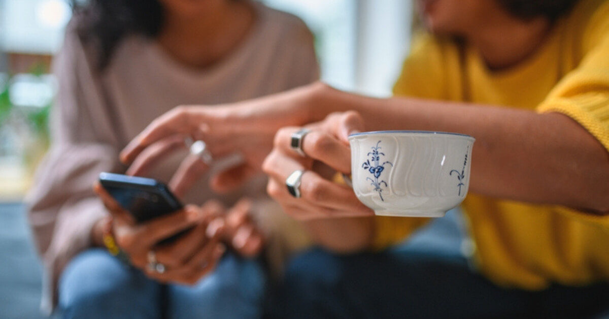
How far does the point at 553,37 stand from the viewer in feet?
2.30

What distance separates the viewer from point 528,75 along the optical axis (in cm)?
71

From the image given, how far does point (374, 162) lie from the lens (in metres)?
0.39

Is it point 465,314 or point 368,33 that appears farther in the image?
point 368,33

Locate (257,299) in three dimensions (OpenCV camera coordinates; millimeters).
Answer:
(-78, 234, 796)

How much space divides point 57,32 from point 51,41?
17cm

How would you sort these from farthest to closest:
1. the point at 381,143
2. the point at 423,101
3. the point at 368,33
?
the point at 368,33, the point at 423,101, the point at 381,143

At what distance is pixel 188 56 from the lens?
0.73 metres

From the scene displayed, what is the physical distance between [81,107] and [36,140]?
2.47ft

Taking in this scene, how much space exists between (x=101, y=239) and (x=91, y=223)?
0.03 m

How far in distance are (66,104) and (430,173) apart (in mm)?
655

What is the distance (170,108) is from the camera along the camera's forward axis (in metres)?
0.62

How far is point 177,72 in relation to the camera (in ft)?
2.38

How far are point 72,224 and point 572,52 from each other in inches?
31.3

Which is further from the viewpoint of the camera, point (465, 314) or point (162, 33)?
point (465, 314)

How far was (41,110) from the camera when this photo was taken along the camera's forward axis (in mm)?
1360

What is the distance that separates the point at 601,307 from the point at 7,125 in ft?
5.18

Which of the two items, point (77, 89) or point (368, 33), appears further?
point (368, 33)

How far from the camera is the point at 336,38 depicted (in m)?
2.40

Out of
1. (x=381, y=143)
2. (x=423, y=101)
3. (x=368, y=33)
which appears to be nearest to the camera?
(x=381, y=143)

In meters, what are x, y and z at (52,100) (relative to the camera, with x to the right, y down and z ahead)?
(-0.67, -0.16, 1.28)

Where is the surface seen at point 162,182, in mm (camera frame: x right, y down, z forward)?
(-178, 28, 598)

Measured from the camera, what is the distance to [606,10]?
616mm
